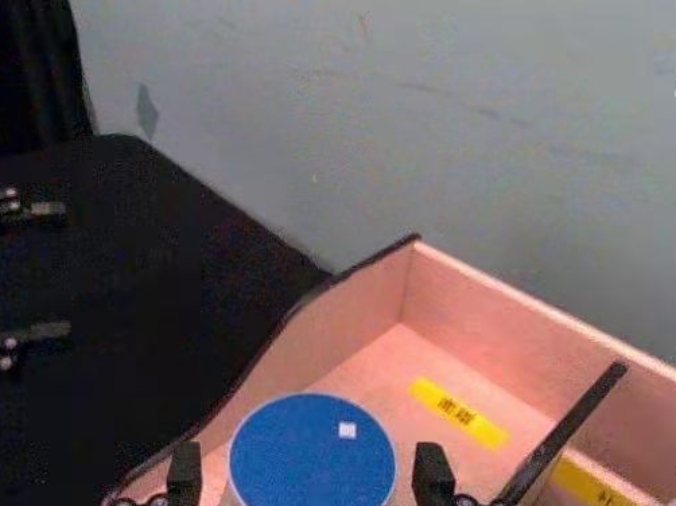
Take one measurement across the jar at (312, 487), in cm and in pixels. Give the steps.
Real size: about 4.4 cm
Edges: (225, 487), (393, 487)
Apparent size = 393 - 225 = 168 px
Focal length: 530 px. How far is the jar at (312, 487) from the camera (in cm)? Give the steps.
Distance = focal length * real size / apparent size = 530 * 4.4 / 168 = 13.9 cm
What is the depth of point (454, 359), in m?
0.279
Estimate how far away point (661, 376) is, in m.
0.199
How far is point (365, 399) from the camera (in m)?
0.259
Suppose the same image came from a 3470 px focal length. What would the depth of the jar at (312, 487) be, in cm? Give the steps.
Distance = focal length * real size / apparent size = 3470 * 4.4 / 168 = 90.9 cm
